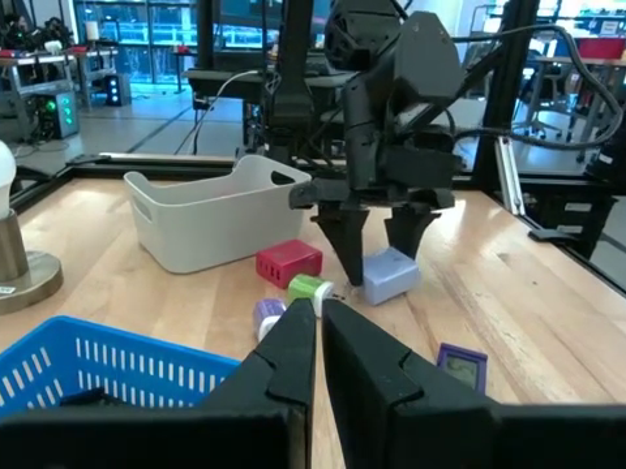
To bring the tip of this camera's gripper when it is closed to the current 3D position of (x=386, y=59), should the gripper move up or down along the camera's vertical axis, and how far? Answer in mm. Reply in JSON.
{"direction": "up", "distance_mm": 175}

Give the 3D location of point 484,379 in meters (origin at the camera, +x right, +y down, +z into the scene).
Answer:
(0.134, 0.114, 0.341)

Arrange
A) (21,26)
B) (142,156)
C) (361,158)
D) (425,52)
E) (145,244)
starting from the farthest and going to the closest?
(21,26), (142,156), (145,244), (361,158), (425,52)

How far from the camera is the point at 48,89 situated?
3585 millimetres

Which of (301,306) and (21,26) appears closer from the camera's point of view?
(301,306)

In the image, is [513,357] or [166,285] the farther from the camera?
[166,285]

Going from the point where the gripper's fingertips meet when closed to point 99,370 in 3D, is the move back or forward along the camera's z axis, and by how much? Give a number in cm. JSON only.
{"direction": "forward", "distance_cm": 17.7}

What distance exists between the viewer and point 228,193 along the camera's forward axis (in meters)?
0.648

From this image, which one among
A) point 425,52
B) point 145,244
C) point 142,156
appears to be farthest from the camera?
point 142,156

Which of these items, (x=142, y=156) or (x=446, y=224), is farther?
(x=142, y=156)

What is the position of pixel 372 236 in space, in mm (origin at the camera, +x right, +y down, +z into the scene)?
(83, 3, 616)

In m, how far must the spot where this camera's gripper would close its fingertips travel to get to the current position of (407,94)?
0.298

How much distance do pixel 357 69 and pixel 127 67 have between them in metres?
4.532

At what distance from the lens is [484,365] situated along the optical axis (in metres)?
0.350

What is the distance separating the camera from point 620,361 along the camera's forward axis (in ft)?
1.295

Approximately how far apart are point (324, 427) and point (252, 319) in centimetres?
14.1

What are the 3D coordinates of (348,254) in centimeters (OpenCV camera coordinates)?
(3.4, 2.0, 41.8)

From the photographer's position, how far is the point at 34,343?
269 millimetres

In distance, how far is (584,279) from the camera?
1.762 ft

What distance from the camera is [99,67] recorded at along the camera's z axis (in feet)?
13.629

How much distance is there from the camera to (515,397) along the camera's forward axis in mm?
343

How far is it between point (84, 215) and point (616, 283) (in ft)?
2.390

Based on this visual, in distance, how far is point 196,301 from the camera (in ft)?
1.420

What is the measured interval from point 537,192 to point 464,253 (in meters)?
0.393

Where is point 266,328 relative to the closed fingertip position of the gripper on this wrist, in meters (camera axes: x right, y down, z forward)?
(-0.040, 0.060, 0.246)

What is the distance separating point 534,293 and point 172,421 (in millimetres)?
534

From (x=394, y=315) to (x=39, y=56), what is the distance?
4268 mm
